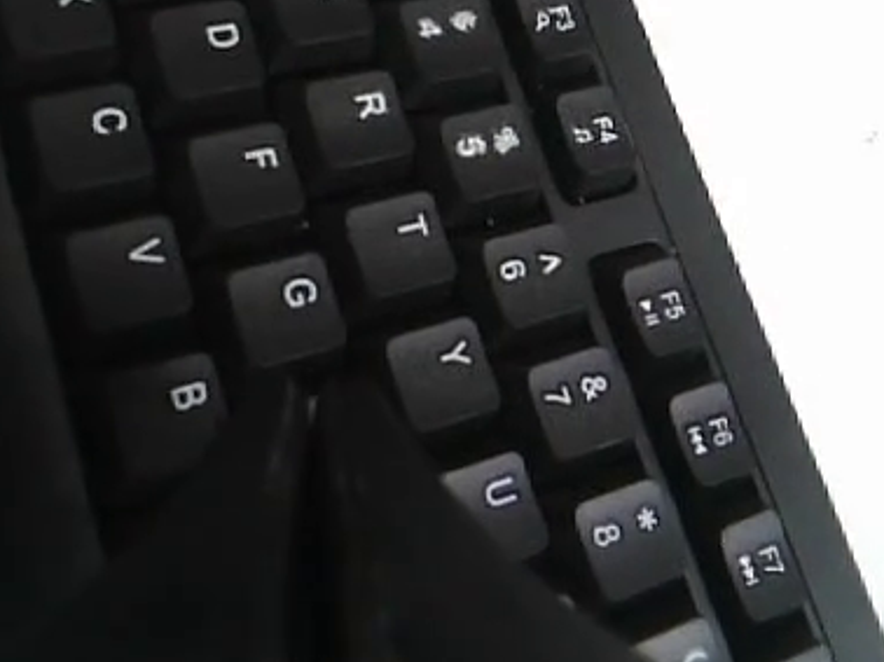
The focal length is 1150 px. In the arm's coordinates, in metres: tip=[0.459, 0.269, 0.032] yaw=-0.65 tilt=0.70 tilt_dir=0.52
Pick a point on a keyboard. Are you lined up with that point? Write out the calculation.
Keyboard: at (127, 47)
Where the gripper would land, going straight down: (235, 522)
Offset right in the image ≈ -0.016 m
Offset up in the image ≈ 0.063 m
Image right, in the arm's axes = (cos(yaw), sin(yaw)) = (cos(-0.65), sin(-0.65)) = (0.796, -0.605)
Image up, in the arm's axes = (-sin(yaw), cos(yaw)) = (0.605, 0.796)
Move = offset right · image right + offset up · image up = -0.016 · (0.796, -0.605) + 0.063 · (0.605, 0.796) = (0.025, 0.060) m
Target = tip + move = (0.459, 0.269) + (0.025, 0.060) = (0.484, 0.329) m
Length of the move = √(0.025² + 0.060²) = 0.065 m
Lined up (within 0.02 m)? 0.065 ≥ 0.02, so no
